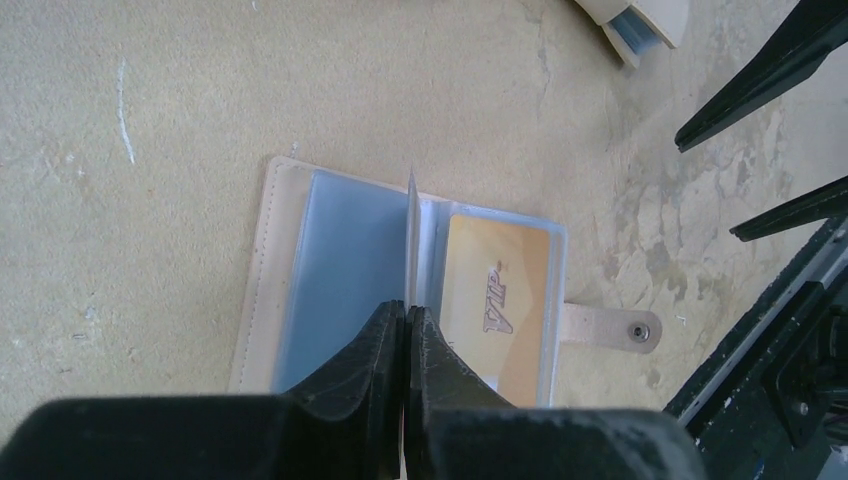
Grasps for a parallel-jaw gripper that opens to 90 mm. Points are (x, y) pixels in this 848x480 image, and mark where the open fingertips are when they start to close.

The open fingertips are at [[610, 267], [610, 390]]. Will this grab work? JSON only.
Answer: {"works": true}

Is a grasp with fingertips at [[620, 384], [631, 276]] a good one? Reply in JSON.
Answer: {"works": true}

